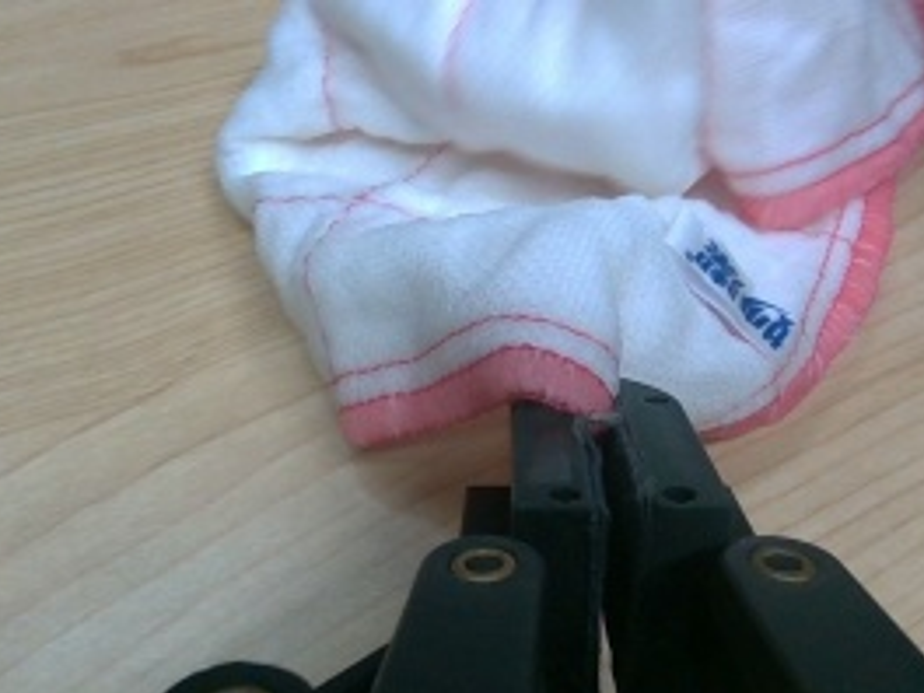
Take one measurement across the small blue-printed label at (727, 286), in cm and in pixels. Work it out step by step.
Physical span ~ 2.5 cm
Opposite edges: (672, 231), (781, 340)
Span in pixels = sqrt((781 - 672)**2 + (340 - 231)**2) = 154 px
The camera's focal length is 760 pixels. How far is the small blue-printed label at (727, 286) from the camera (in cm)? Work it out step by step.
Depth = focal length * physical span / span in pixels = 760 * 2.5 / 154 = 12.3 cm
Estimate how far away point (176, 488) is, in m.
0.125
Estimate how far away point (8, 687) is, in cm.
10.8
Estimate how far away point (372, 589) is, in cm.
11.9
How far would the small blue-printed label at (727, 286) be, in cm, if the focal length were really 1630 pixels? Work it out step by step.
Depth = focal length * physical span / span in pixels = 1630 * 2.5 / 154 = 26.5 cm
